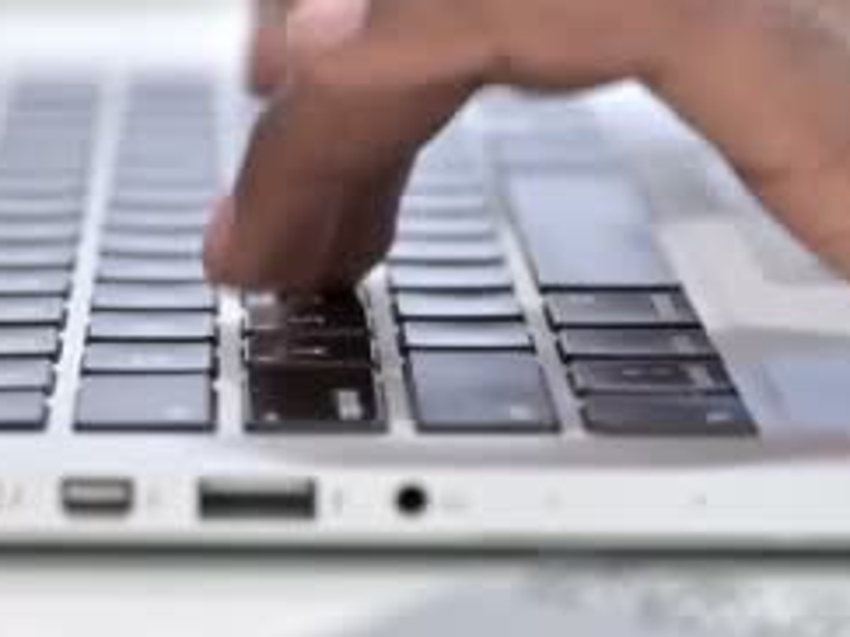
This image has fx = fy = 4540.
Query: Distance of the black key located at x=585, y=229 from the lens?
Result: Approximately 23.6 in.
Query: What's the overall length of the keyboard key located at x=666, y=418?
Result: Approximately 0.7 in.
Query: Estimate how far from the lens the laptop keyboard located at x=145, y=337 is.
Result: Approximately 20.9 in.
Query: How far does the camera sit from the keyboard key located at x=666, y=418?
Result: Approximately 19.6 in.
